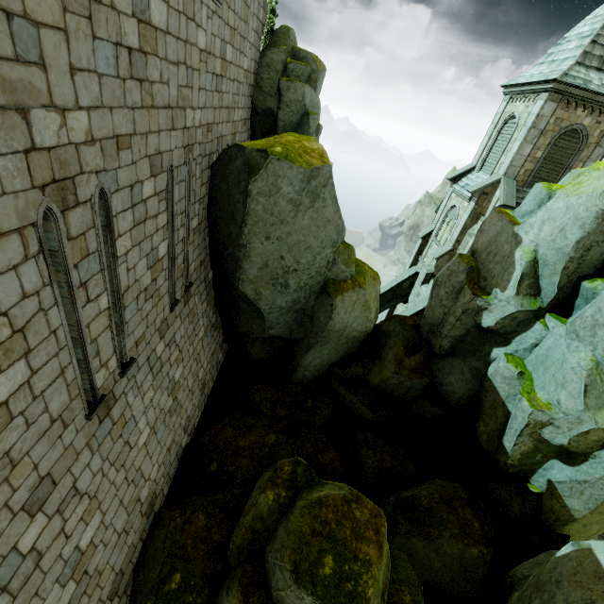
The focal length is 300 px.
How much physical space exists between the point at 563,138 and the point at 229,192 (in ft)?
67.8

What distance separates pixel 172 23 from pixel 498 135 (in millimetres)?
22800

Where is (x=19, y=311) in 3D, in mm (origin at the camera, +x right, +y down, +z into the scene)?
(-3115, 109, 3328)

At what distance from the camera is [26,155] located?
3.00 metres

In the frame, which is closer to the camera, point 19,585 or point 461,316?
point 19,585

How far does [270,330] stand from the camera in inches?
407

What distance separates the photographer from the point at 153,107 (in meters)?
4.99

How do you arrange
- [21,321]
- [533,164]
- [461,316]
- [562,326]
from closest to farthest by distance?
1. [21,321]
2. [562,326]
3. [461,316]
4. [533,164]

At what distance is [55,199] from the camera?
3.45 m

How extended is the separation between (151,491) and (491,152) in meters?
26.2

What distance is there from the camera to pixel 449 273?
10445 mm

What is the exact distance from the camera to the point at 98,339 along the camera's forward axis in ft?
16.3

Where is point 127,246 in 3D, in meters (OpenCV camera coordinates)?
(-3.00, -0.95, 5.20)

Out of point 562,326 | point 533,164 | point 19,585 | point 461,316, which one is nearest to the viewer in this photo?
point 19,585

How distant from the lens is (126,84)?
166 inches

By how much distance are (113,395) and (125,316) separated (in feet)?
5.18

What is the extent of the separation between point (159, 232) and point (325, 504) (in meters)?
6.60

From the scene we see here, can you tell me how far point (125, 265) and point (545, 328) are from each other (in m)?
10.8

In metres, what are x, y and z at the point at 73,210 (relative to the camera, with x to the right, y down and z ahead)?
(-2.85, -1.13, 3.76)

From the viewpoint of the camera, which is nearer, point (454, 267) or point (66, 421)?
point (66, 421)

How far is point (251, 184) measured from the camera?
701 cm

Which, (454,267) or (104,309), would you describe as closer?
(104,309)

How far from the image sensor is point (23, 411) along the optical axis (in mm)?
3711
